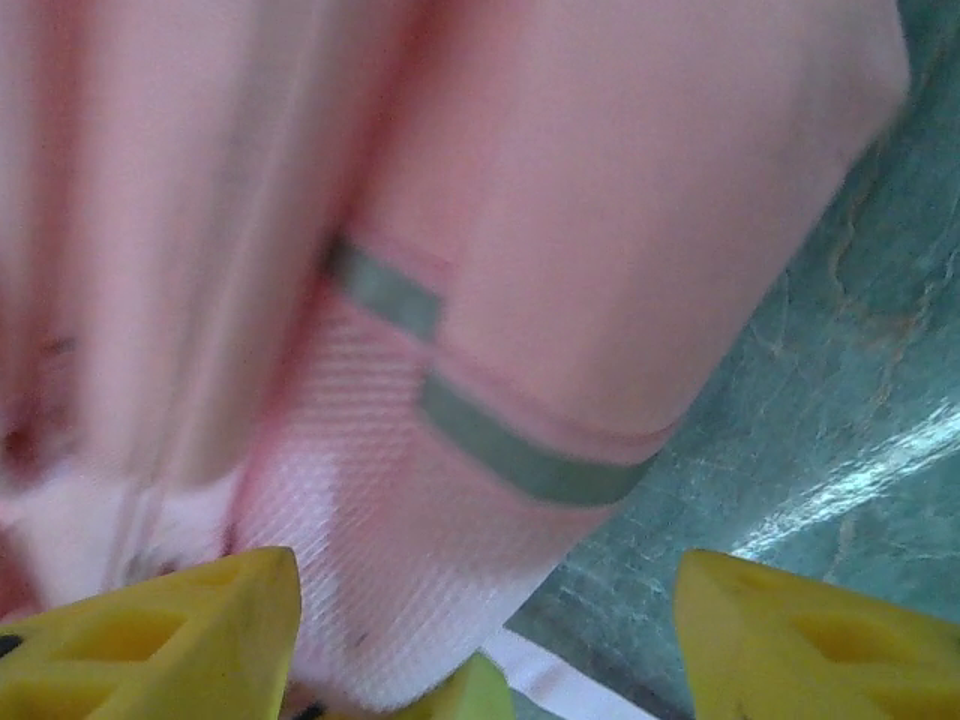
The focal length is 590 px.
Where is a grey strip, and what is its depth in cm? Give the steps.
Location: (537, 471)
Edge pixels: (423, 410), (626, 493)
Apparent span = √((626 - 423)² + (493 - 410)²) = 219 px
Actual span ≈ 3.5 cm
Depth = focal length × actual span / apparent span = 590 × 3.5 / 219 = 9.4 cm
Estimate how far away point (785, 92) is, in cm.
6.5
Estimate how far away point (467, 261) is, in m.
0.084
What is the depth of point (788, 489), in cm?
15.8
